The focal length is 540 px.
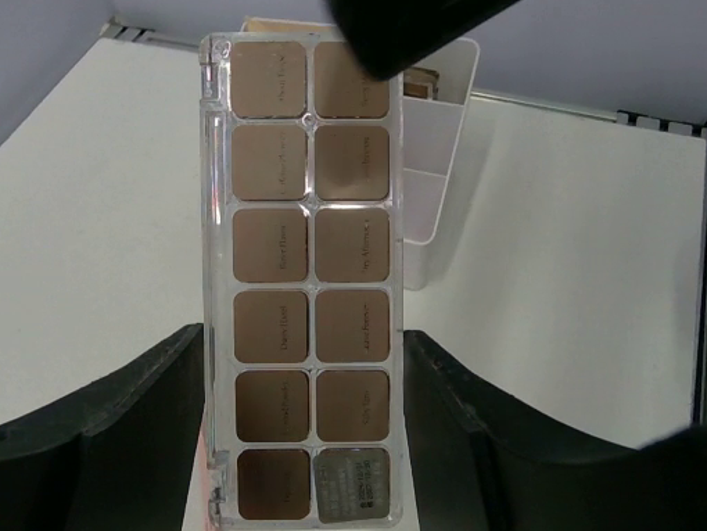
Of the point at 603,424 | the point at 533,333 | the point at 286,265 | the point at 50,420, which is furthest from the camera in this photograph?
the point at 533,333

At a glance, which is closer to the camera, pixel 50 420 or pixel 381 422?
pixel 50 420

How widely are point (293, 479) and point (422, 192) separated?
364 millimetres

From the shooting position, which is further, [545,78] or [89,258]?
[545,78]

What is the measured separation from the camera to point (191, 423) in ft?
0.413

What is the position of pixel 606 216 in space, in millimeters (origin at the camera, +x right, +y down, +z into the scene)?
(219, -42, 480)

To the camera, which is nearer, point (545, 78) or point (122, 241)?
point (122, 241)

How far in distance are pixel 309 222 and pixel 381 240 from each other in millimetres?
18

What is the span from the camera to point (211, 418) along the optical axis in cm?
13.5

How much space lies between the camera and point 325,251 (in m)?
0.133

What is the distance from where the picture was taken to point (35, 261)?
0.488m

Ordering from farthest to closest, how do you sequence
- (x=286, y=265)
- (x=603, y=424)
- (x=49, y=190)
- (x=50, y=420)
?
1. (x=49, y=190)
2. (x=603, y=424)
3. (x=286, y=265)
4. (x=50, y=420)

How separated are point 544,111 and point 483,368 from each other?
289 millimetres

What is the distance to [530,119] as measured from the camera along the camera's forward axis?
1.803ft

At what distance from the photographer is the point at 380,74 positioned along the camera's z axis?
0.066 meters

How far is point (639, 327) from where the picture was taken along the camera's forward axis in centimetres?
42.2

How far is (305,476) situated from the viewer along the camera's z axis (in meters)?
0.134

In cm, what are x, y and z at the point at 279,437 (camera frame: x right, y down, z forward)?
(-1.9, 4.3, 13.4)

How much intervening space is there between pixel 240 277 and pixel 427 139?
33.0 centimetres

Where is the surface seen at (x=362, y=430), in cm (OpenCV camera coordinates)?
(0.2, 4.1, 13.5)

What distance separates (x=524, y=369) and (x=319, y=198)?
0.320 meters

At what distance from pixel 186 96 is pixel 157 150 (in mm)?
83

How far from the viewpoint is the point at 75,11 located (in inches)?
26.36
